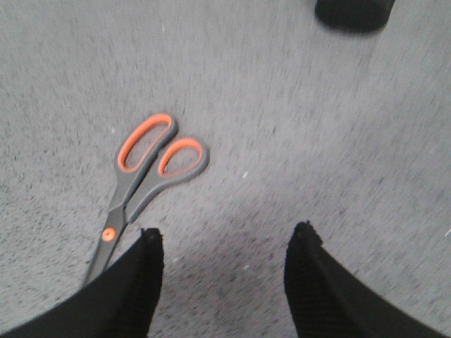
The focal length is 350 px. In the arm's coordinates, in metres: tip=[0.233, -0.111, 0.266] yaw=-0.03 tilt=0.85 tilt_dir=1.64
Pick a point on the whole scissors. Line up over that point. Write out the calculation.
Whole scissors: at (141, 181)
Spot straight below the gripper: (239, 299)
Offset right in the picture ≈ -0.086 m
Offset up in the picture ≈ 0.093 m
Picture right, in the arm's axes = (cos(yaw), sin(yaw)) = (cos(-0.03), sin(-0.03)) = (1.000, -0.030)
Picture up, in the arm's axes = (-sin(yaw), cos(yaw)) = (0.030, 1.000)
Move = offset right × picture right + offset up × picture up = -0.086 × (1.000, -0.030) + 0.093 × (0.030, 1.000) = (-0.083, 0.096) m
Goal = tip + move = (0.233, -0.111) + (-0.083, 0.096) = (0.150, -0.015) m
Length of the move = √((-0.083)² + 0.096²) = 0.127 m
Already lined up (within 0.02 m)? 0.127 ≥ 0.02, so no
